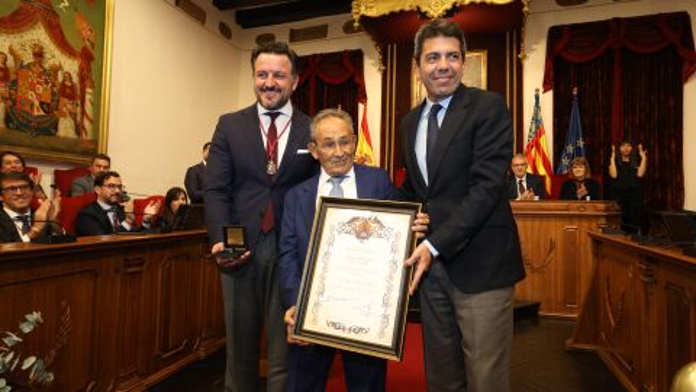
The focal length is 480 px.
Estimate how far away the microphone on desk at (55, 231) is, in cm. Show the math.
Edge pixels: (29, 238), (76, 238)
Actual size ~ 23.1 cm
Apparent size = 76 - 29 = 47 px
Distance from the camera = focal length * actual size / apparent size = 480 * 23.1 / 47 = 235.9 cm
